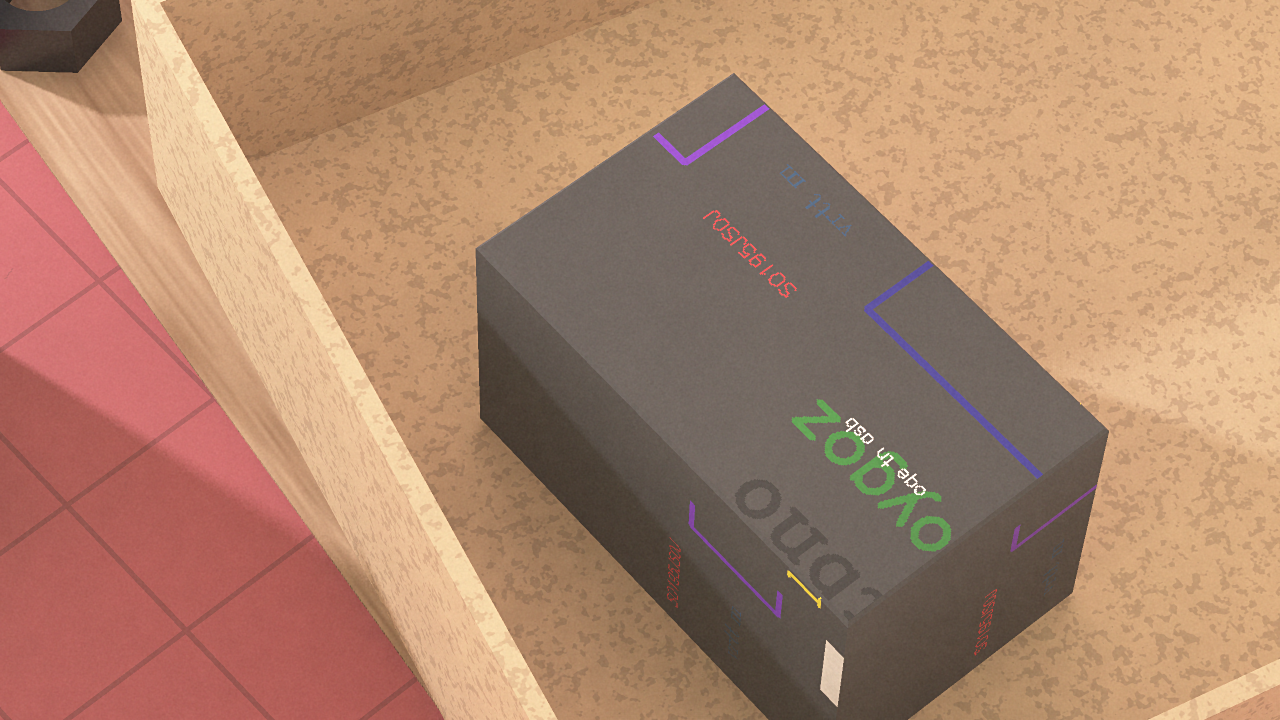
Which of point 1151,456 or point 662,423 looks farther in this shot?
point 1151,456

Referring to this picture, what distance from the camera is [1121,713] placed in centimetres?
88.4

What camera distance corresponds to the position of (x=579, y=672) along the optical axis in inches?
34.89

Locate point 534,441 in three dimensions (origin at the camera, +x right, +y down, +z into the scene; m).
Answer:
(-0.023, 0.018, 0.900)

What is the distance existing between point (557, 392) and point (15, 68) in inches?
7.26

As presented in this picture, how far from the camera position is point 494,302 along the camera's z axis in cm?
87.0

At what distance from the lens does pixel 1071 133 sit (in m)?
0.966

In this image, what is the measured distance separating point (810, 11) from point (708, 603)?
0.594 ft

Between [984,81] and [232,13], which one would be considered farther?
[984,81]

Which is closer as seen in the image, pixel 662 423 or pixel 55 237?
pixel 662 423

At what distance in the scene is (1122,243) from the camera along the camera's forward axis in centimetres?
95.0

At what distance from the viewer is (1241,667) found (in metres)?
0.890

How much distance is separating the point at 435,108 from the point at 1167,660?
0.727 ft

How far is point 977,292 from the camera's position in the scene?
94.2 cm

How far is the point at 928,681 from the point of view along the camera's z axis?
0.872 m

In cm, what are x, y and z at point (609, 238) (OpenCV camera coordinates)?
(-0.7, -2.6, 86.2)

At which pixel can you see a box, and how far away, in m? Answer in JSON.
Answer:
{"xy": [783, 416], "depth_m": 0.839}

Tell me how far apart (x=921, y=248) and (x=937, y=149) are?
0.029 meters
